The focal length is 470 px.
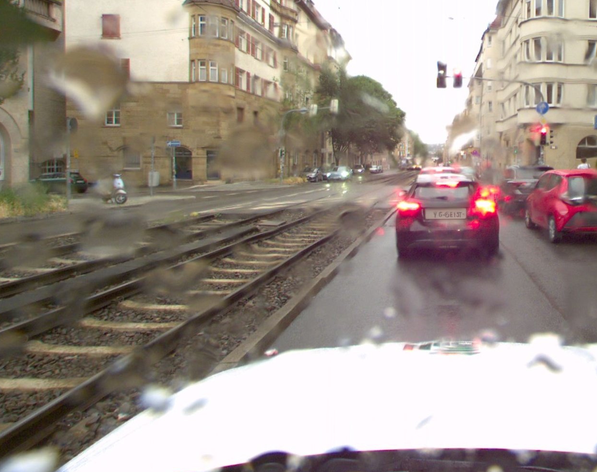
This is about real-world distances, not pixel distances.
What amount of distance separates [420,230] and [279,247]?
3802 mm

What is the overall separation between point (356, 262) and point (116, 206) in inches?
538

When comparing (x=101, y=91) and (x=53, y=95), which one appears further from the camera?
(x=53, y=95)

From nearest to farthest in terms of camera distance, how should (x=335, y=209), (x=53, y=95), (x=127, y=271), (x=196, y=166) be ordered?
(x=127, y=271), (x=335, y=209), (x=196, y=166), (x=53, y=95)

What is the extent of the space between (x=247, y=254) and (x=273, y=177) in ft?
131

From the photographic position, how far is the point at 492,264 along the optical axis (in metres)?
7.04

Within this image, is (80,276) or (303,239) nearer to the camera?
(80,276)

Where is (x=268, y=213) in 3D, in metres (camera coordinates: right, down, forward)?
(-0.78, -0.74, 15.76)

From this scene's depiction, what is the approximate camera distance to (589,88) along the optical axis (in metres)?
28.6

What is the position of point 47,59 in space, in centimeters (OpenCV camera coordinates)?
(-1884, -1396, 4213)

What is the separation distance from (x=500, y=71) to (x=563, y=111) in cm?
1567

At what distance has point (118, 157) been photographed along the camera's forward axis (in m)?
39.6

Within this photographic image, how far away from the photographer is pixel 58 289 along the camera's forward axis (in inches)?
270

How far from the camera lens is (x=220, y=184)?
38.4 metres

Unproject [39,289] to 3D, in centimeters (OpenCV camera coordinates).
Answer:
(-295, 56, 692)

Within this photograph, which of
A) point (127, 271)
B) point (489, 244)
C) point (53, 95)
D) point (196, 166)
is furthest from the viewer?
point (53, 95)

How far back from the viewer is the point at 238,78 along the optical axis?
3937cm

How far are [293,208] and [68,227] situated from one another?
6.34 metres

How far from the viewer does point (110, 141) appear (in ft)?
129

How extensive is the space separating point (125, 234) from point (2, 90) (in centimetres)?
751

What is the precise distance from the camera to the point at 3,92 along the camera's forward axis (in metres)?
16.1

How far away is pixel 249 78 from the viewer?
41.5m

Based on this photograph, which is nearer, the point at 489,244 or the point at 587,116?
the point at 489,244
